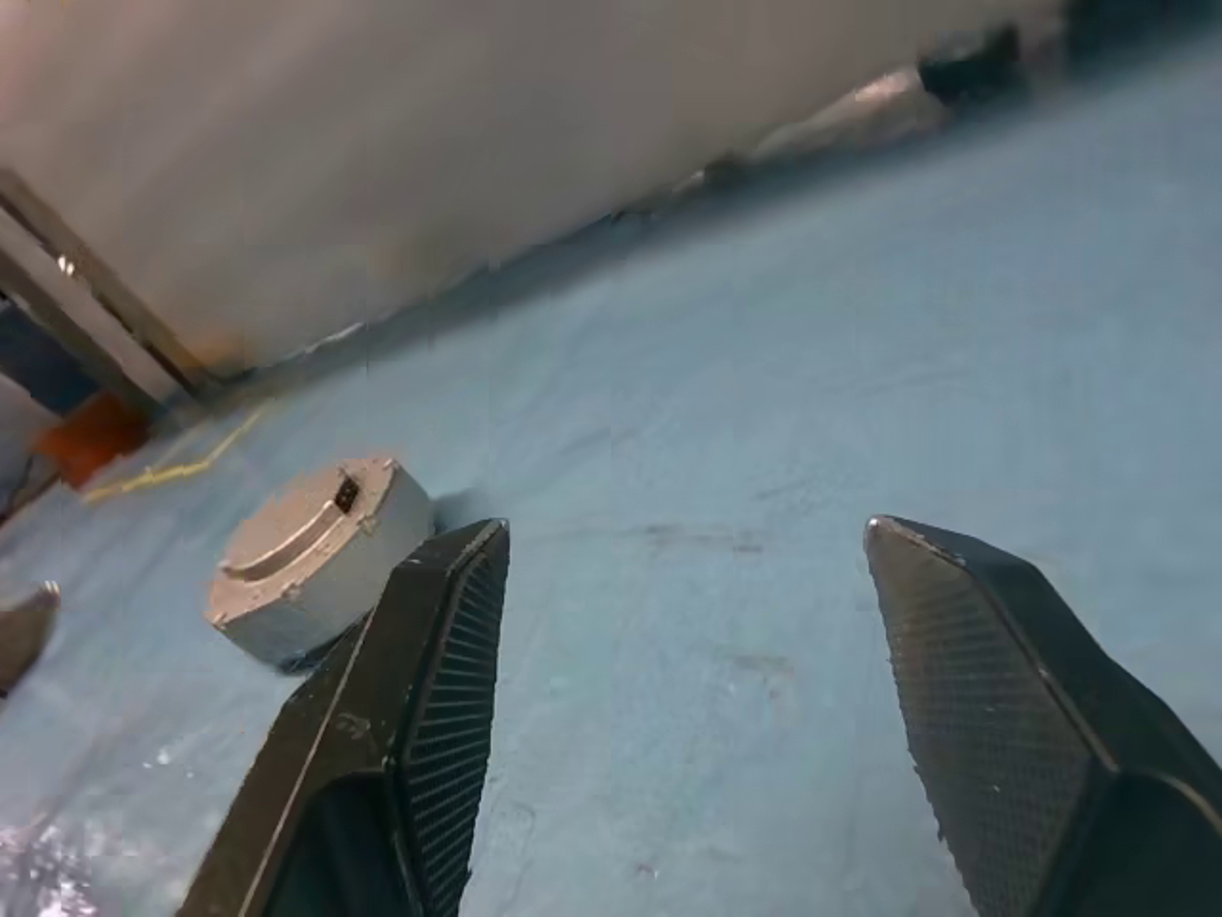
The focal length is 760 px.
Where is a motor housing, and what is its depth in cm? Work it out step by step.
Pixel: (316, 574)
Endpoints: (231, 639), (401, 468)
Size in pixels = sqrt((401 - 231)**2 + (639 - 468)**2) = 241 px
Real size ~ 9.1 cm
Distance from the camera = focal length * real size / size in pixels = 760 * 9.1 / 241 = 28.7 cm
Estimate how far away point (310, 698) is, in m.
0.068
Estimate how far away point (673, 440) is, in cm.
27.9
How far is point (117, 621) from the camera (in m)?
0.487
